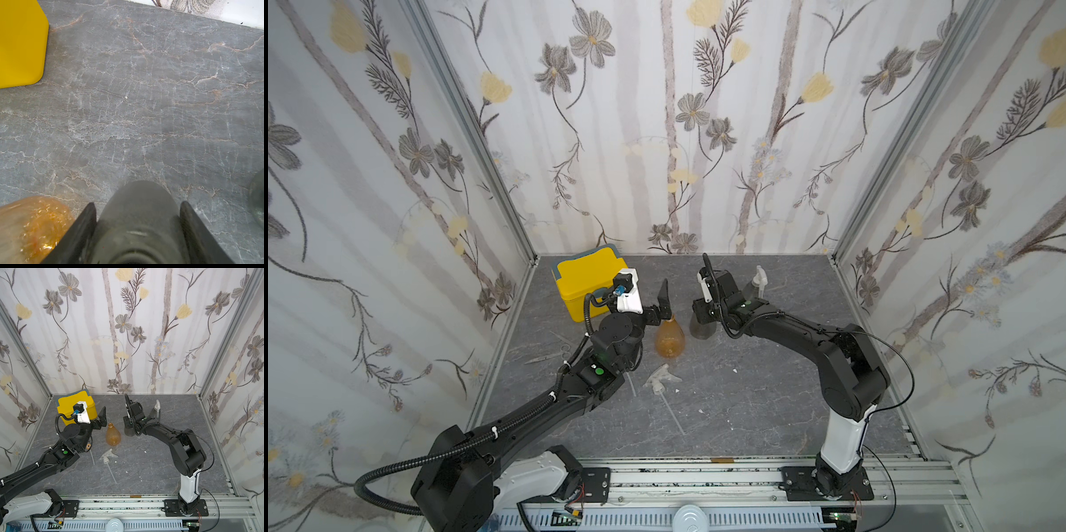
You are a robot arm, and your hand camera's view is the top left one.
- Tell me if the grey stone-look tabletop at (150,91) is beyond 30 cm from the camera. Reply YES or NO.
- NO.
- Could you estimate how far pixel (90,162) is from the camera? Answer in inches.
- 8.4 in from the camera.
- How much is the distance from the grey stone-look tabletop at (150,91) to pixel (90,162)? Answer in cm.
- Best guess: 13.5 cm.
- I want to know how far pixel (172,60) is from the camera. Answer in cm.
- Around 24.9 cm.
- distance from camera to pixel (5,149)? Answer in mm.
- Estimated at 230 mm.
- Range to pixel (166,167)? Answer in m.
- 0.202 m or so.
